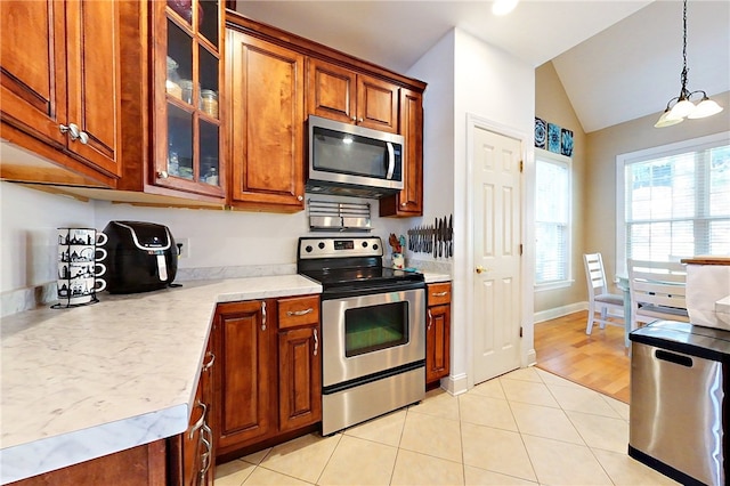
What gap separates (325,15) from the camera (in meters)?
2.00

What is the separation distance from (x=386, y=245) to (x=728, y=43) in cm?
420

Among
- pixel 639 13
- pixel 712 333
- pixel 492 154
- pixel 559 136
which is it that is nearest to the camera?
pixel 712 333

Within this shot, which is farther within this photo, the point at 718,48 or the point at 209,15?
the point at 718,48

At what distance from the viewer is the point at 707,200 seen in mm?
3277

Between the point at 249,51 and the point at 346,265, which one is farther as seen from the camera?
the point at 346,265

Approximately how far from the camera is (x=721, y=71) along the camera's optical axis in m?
3.13

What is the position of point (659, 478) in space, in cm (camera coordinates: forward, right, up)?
(137, 143, -114)

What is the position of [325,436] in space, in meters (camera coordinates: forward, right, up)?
(1.68, -0.23, -1.15)

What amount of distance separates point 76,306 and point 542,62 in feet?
11.9

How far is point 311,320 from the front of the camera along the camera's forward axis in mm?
1611

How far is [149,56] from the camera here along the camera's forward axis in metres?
1.15

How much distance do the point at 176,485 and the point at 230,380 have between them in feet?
3.27

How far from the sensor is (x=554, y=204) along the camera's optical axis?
13.1 ft

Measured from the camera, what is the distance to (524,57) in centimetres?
246

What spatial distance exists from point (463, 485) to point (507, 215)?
187 cm

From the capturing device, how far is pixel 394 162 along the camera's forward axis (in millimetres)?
2148

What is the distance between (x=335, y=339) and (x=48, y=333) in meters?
1.17

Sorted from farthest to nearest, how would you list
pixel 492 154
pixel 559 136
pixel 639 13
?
pixel 559 136 > pixel 639 13 > pixel 492 154

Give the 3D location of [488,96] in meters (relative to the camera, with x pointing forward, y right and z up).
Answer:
(2.28, 1.00, 1.18)

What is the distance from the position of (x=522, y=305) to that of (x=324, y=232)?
1844 mm

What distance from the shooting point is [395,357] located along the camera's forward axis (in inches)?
73.9

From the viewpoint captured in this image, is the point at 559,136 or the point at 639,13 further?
the point at 559,136
